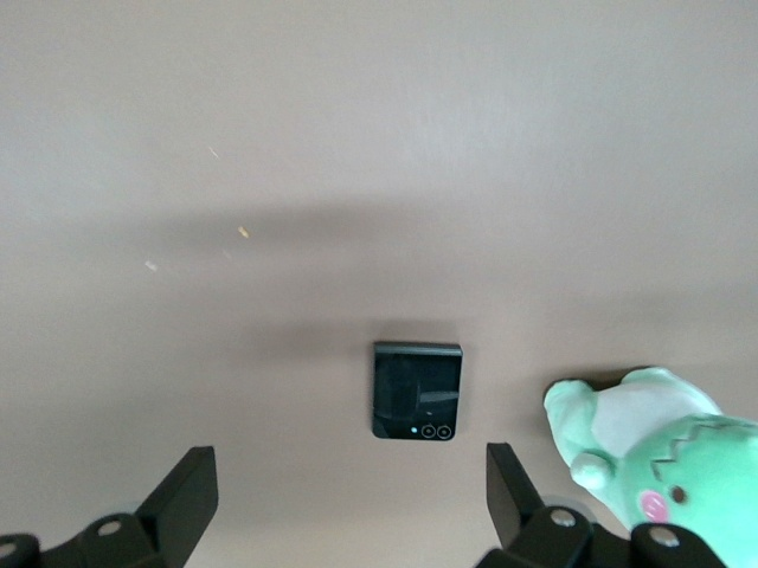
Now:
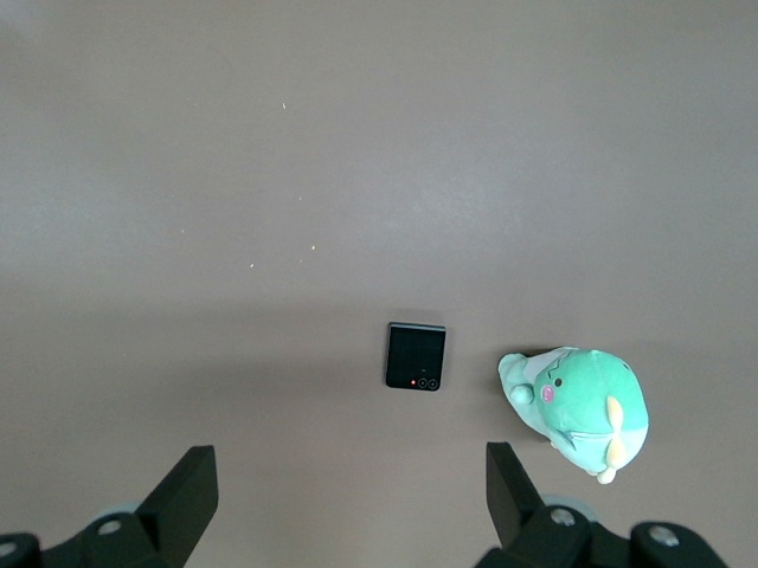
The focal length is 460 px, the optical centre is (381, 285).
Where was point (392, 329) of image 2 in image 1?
[379, 356]
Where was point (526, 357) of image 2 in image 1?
[592, 392]
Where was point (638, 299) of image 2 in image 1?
out of view
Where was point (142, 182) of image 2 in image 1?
out of view
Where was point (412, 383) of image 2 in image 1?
[413, 432]
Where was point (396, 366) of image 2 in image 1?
[387, 409]
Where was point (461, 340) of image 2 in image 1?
[486, 362]
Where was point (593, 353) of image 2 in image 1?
[752, 443]
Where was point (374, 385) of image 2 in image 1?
[357, 433]
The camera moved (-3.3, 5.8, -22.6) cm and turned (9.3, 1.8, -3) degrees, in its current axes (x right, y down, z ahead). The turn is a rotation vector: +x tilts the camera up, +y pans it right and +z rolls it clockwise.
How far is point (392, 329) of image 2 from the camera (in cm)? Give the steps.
In image 1: (379, 356)
Lens distortion: small
Without the rotation = (379, 356) rotated by (-9.3, -1.8, 3) degrees = (358, 435)
Shift in y = 435 - 329 = 106 px
Pixels from centre = 435 - 285 = 150 px
Depth = (focal length * move down - pixels from centre * move ahead) / shift = (460 * 5.8 - 150 * (-22.6)) / 106 = (2668 - (-3390)) / 106 = 6058 / 106 = 57.2 cm
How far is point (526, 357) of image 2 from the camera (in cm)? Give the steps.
In image 1: (592, 392)
Lens distortion: small
Without the rotation = (592, 392) rotated by (-9.3, -1.8, 3) degrees = (578, 484)
Shift in y = 484 - 357 = 127 px
Pixels from centre = 484 - 285 = 199 px
Depth = (focal length * move down - pixels from centre * move ahead) / shift = (460 * 5.8 - 199 * (-22.6)) / 127 = (2668 - (-4497.4)) / 127 = 7165.4 / 127 = 56.4 cm
